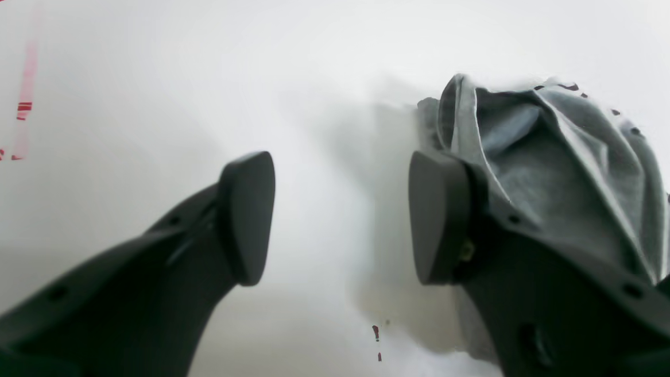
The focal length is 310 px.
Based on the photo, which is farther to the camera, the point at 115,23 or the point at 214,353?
the point at 115,23

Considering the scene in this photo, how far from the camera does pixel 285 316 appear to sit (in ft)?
0.707

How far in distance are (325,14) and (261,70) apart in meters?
0.099

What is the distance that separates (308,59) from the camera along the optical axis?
0.296 meters

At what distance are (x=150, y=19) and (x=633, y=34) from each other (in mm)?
590

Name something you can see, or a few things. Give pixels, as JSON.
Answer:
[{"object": "grey t-shirt", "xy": [556, 164]}]

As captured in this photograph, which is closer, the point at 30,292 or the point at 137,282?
the point at 137,282

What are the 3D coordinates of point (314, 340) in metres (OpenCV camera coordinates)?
(-0.014, 0.104, 0.213)

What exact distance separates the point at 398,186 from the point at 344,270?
85 mm

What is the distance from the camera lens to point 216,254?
3.31 inches

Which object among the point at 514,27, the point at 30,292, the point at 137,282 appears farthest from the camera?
the point at 514,27

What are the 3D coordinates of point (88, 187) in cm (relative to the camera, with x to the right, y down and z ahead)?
(-17.3, -0.1, 22.7)

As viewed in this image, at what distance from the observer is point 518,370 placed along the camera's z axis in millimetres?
70

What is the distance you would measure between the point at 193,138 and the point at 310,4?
186mm

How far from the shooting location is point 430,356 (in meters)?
0.221

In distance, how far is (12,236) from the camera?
0.687 ft

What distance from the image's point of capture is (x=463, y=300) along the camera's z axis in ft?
0.779

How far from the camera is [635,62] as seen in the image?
1.254ft
